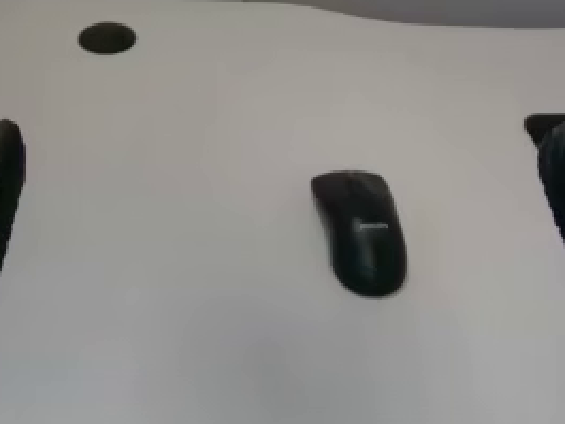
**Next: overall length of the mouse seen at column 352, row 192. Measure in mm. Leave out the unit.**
100

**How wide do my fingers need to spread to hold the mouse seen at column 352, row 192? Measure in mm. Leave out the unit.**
50

